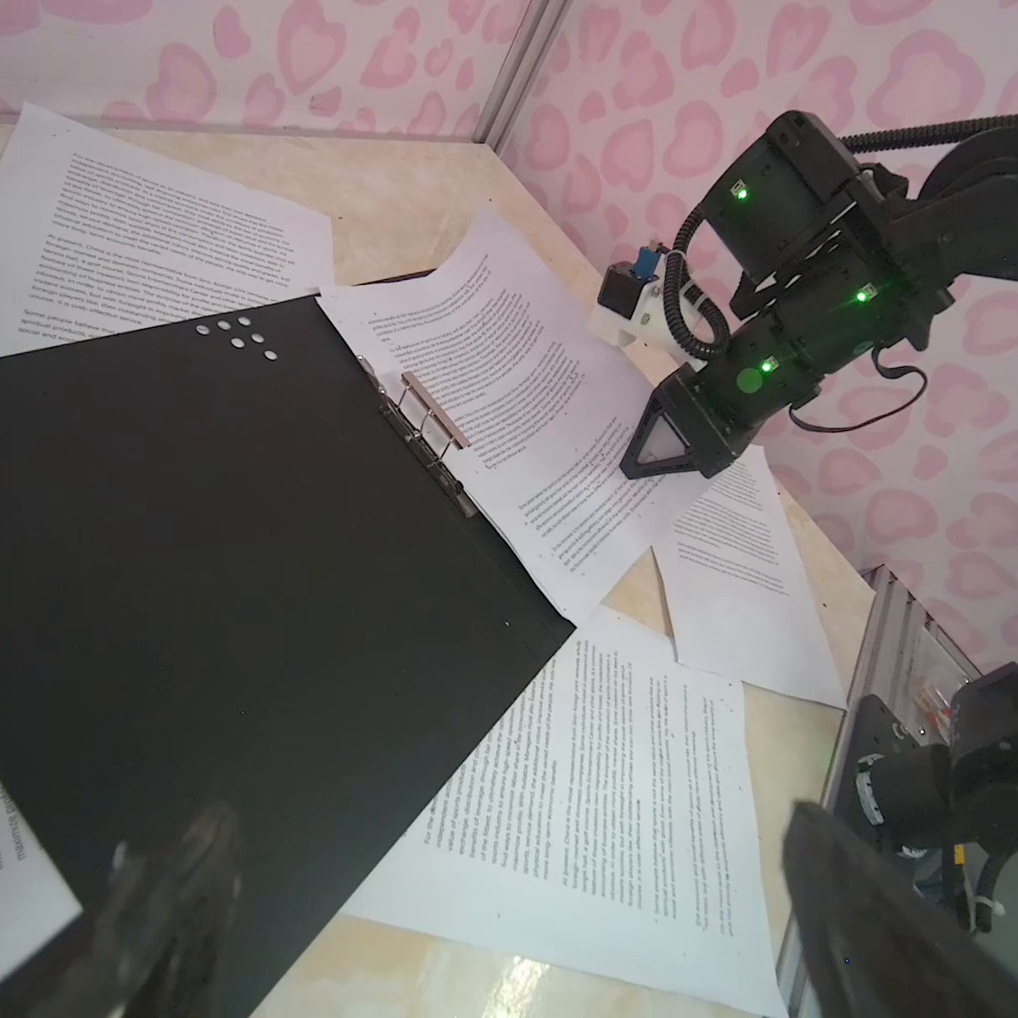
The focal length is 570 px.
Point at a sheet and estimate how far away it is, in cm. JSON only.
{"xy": [580, 853], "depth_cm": 32.3}
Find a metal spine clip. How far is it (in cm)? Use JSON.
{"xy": [405, 426], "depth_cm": 41.3}
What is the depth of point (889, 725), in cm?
51.7
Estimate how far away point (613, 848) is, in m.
0.334
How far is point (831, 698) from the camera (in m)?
0.508
